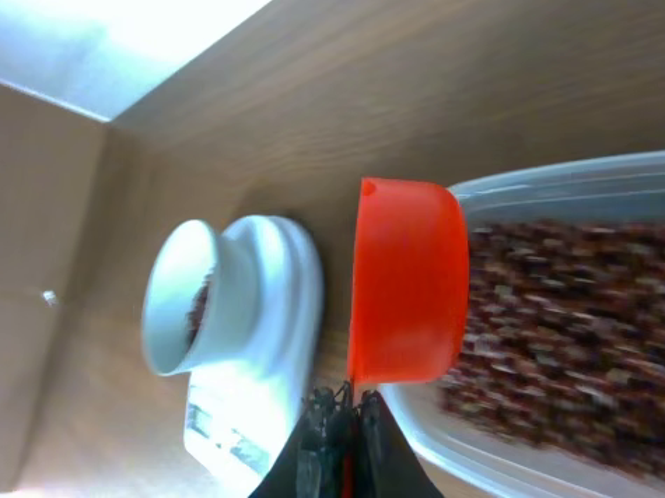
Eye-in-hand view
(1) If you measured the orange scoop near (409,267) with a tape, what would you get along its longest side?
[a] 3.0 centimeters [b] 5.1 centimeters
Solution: [b] 5.1 centimeters
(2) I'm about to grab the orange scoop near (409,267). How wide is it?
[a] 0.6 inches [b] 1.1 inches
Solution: [b] 1.1 inches
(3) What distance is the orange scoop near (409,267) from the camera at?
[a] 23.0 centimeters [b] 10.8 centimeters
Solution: [b] 10.8 centimeters
